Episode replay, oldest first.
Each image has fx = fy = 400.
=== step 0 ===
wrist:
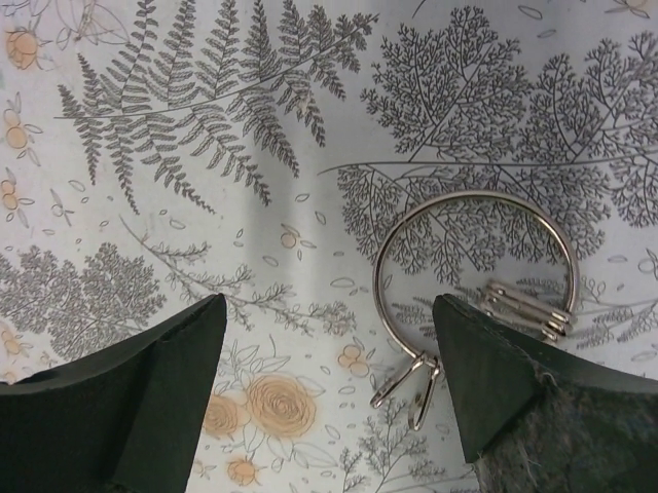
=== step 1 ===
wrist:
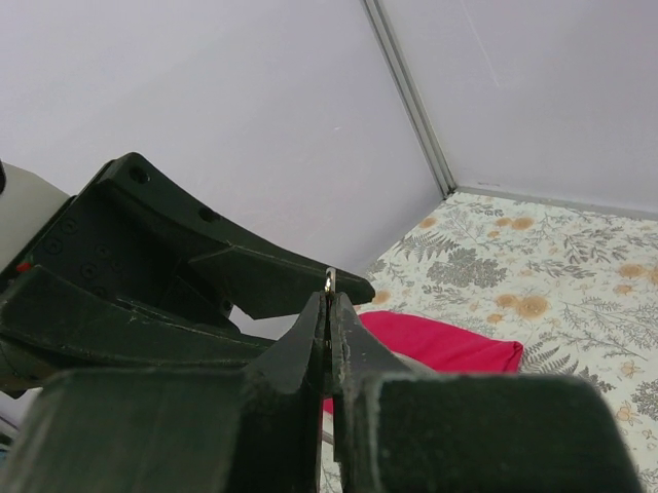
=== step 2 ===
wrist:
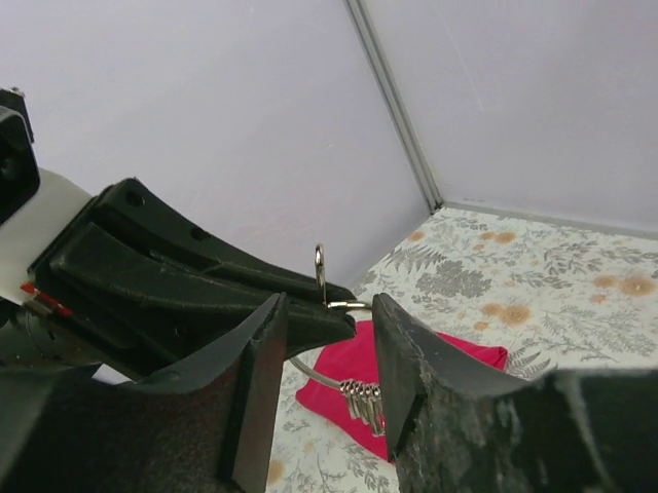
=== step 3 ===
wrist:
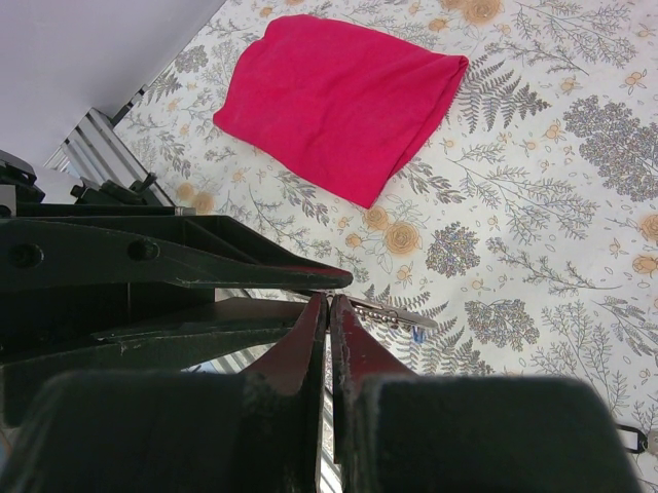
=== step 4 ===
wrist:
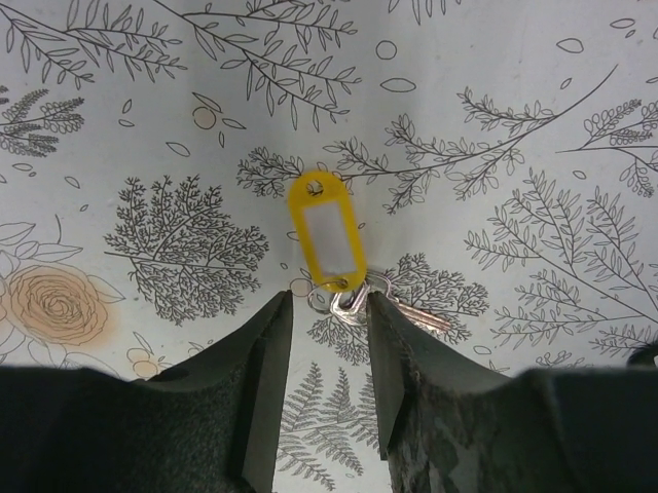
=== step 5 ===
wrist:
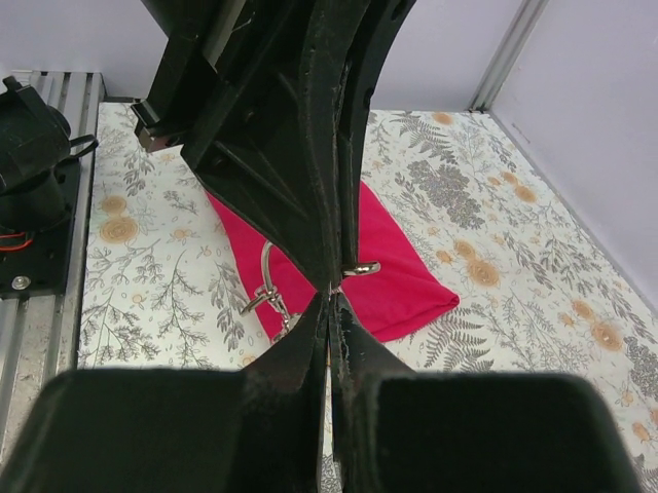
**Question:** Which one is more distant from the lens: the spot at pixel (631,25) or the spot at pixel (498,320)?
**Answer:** spot at pixel (631,25)

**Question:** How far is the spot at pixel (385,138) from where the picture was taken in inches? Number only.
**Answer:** 26.7

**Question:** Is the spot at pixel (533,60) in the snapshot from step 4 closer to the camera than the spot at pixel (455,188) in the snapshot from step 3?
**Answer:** yes

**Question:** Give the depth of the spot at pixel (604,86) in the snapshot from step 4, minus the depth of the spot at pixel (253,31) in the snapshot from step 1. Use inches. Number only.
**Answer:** -23.7

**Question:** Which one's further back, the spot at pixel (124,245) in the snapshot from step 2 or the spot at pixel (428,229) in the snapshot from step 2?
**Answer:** spot at pixel (428,229) in the snapshot from step 2

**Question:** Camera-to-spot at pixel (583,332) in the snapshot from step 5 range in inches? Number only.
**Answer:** 19.8

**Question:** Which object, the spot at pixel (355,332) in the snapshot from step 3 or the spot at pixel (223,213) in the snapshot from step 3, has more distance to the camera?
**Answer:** spot at pixel (223,213) in the snapshot from step 3

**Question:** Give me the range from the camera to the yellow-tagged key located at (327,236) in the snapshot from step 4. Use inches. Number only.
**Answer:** 6.0

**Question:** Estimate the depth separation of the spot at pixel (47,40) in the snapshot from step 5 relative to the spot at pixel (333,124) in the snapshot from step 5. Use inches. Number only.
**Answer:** 16.8

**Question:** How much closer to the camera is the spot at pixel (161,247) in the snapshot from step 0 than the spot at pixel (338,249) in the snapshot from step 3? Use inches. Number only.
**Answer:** 11.2

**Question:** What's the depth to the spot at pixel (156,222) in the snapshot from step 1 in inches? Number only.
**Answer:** 6.5

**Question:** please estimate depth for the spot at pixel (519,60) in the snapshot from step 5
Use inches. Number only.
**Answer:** 30.3

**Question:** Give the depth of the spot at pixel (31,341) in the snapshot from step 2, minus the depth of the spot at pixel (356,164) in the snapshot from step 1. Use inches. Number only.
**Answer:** -27.3

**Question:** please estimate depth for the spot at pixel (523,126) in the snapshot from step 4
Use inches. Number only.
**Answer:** 5.4

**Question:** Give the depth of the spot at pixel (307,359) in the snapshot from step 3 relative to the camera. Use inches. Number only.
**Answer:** 3.4

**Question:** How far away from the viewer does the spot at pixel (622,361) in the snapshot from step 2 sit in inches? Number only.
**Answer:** 19.8

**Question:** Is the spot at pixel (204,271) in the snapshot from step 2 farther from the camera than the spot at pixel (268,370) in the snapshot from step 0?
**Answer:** no

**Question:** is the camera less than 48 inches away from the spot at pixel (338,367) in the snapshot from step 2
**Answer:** yes

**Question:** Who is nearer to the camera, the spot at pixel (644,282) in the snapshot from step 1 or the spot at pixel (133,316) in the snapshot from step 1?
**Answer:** spot at pixel (133,316) in the snapshot from step 1

